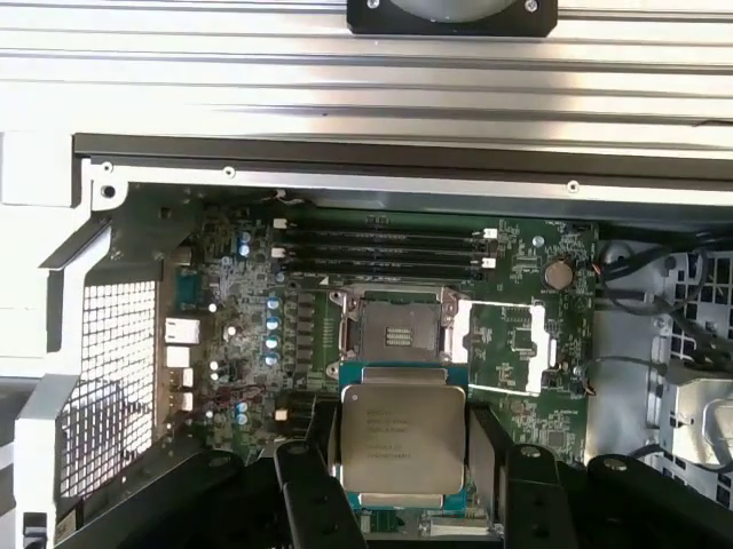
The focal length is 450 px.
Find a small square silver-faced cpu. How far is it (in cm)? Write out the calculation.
Location: (403, 431)
Edge pixels: (403, 384), (403, 493)
Apparent size = 493 − 384 = 109 px
True size ≈ 3.8 cm
Distance = focal length × true size ÷ apparent size = 450 × 3.8 ÷ 109 = 15.7 cm
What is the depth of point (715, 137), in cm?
17.8
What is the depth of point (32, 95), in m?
0.182
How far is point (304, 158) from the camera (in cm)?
18.1
